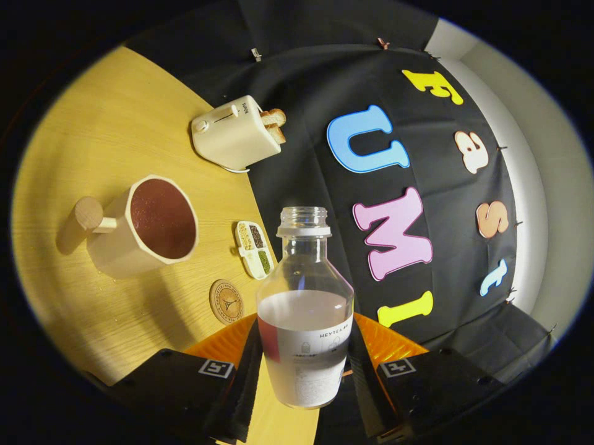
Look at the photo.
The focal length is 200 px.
> How far is point (434, 175) from where the picture was taken?
[A] 0.481 m
[B] 0.997 m
[C] 0.693 m
[D] 1.436 m
C
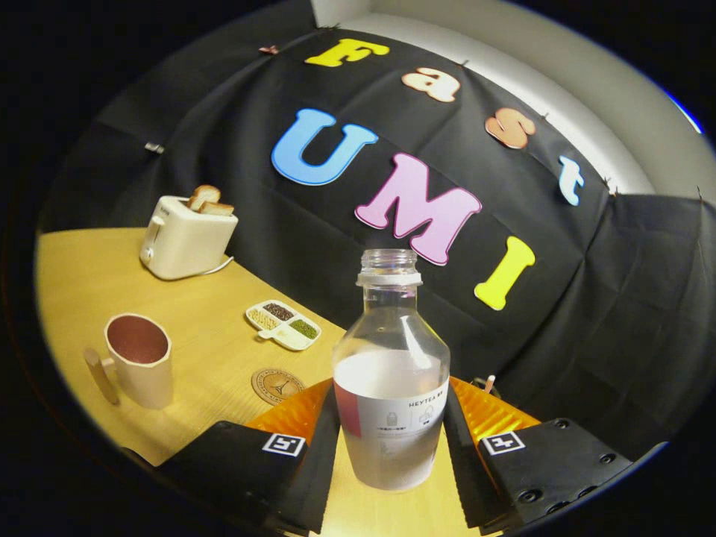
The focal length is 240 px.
> How far is point (521, 397) from where the picture was taken?
[A] 0.650 m
[B] 1.137 m
[C] 0.371 m
[D] 0.212 m
A
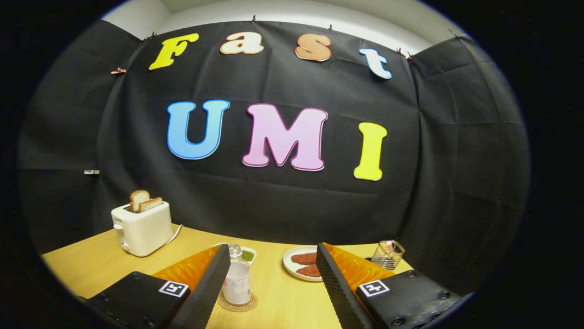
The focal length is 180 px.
> How far is point (144, 201) from where the picture was taken?
[A] 0.649 m
[B] 0.961 m
[C] 1.424 m
[D] 0.438 m
D
